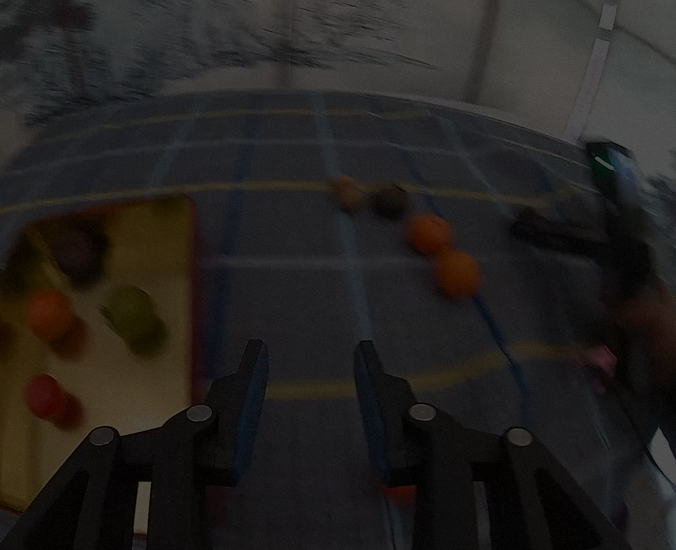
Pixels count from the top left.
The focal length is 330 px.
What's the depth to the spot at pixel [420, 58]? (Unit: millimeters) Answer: Roughly 660 millimetres
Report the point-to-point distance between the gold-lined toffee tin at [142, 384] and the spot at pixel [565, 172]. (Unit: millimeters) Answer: Roughly 691 millimetres
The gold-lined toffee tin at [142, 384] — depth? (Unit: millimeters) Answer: Roughly 182 millimetres
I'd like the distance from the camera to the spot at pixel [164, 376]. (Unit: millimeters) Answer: Roughly 189 millimetres
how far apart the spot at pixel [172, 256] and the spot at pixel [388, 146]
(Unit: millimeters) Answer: Roughly 313 millimetres
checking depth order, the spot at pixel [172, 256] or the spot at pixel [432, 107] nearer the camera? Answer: The spot at pixel [172, 256]
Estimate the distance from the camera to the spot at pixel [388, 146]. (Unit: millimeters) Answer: Roughly 425 millimetres
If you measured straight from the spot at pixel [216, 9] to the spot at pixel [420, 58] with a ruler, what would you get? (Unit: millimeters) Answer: Roughly 484 millimetres
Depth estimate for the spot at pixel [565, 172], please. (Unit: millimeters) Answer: Roughly 494 millimetres
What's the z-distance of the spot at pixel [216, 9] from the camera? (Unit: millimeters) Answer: Roughly 490 millimetres
